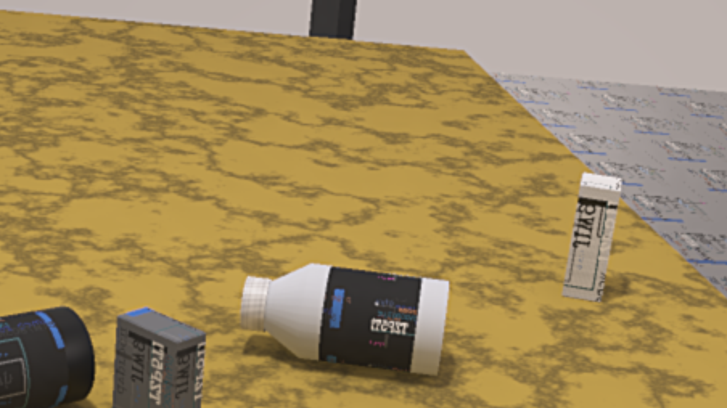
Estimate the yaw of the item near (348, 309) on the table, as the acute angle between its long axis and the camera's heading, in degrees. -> 87 deg
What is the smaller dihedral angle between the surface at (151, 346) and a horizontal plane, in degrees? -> 90 deg
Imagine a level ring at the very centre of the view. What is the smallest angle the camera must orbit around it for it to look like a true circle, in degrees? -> 73 deg
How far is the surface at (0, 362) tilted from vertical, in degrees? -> 33 deg
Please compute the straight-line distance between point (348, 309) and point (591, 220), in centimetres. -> 23 centimeters
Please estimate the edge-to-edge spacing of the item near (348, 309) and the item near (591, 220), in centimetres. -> 15 centimeters
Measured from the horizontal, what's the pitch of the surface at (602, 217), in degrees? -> 90 deg
